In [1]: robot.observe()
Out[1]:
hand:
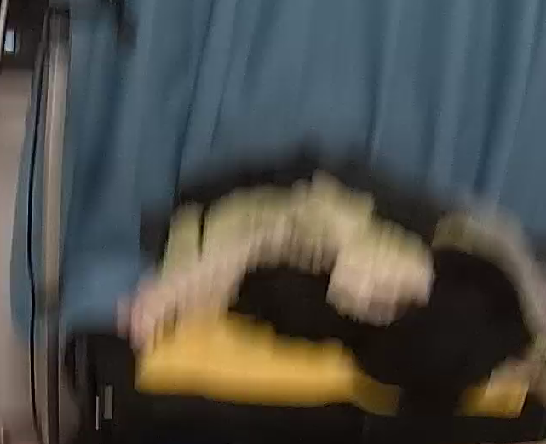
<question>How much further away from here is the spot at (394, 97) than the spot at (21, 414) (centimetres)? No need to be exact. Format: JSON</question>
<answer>{"value_cm": 27}</answer>
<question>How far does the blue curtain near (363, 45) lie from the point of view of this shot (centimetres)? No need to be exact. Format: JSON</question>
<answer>{"value_cm": 136}</answer>
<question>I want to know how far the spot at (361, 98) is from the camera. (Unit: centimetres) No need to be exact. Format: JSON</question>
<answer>{"value_cm": 140}</answer>
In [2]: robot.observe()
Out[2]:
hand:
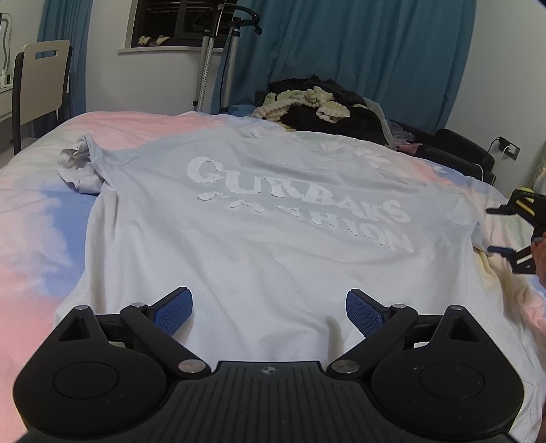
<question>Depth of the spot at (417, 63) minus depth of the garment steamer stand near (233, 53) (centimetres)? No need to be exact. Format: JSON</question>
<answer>{"value_cm": 31}</answer>
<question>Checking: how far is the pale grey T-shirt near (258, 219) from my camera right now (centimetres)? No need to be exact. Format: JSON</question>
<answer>{"value_cm": 28}</answer>
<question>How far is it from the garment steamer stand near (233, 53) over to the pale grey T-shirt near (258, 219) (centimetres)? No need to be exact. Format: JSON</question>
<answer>{"value_cm": 113}</answer>
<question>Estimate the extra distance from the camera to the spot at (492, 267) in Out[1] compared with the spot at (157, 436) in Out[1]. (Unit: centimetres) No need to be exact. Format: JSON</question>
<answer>{"value_cm": 26}</answer>
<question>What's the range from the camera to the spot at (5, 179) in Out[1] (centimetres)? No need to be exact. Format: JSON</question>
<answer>{"value_cm": 110}</answer>
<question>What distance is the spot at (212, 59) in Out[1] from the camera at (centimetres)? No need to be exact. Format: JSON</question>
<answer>{"value_cm": 128}</answer>
